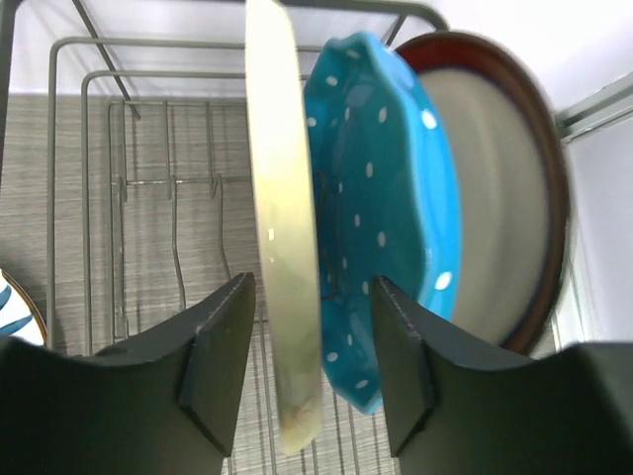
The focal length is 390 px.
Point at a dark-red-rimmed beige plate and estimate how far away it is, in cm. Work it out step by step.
Location: (493, 109)
Endpoints: (466, 34), (530, 348)
Size in pixels = sqrt((530 - 466)^2 + (348 - 34)^2) = 320 px
Physical size: about 14.4 cm
Distance from the camera = focal length * physical size / size in pixels = 390 * 14.4 / 320 = 17.6 cm
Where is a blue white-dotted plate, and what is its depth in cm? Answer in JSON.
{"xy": [407, 215], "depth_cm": 14.1}
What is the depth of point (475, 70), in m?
0.183
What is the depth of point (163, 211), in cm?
29.7
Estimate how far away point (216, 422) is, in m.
0.093
